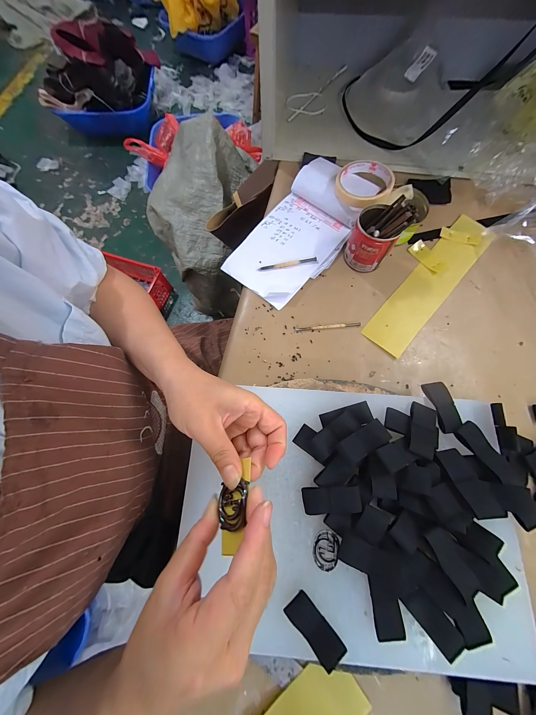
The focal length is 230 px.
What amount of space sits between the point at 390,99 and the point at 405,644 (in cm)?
87.0

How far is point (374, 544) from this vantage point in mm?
228

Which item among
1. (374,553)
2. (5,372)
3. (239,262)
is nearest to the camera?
(5,372)

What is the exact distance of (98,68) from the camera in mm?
1432

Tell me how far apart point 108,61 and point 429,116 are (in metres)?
2.221

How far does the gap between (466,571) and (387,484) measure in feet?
0.337

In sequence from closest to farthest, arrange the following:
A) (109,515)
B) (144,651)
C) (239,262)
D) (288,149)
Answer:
(144,651) → (109,515) → (239,262) → (288,149)

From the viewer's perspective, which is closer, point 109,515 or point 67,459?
point 67,459

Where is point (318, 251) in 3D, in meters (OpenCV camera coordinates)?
(0.083, -0.172, 0.376)

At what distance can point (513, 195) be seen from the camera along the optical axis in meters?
0.397

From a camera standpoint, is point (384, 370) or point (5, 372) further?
point (384, 370)

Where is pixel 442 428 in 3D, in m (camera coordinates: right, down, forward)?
(0.203, 0.082, 0.267)

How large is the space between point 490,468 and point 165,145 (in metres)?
1.865

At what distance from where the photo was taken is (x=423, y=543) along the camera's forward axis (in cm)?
22.3

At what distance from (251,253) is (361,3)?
583 mm

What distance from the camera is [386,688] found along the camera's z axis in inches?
9.59

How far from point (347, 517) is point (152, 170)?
1.683 metres

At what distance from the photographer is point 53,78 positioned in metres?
1.488

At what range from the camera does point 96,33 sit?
4.546 feet

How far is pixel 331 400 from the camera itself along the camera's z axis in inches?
11.10

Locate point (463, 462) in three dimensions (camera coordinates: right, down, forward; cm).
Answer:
(20.9, 11.2, 24.5)

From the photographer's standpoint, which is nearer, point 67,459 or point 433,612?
point 67,459

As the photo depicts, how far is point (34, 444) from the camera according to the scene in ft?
0.521
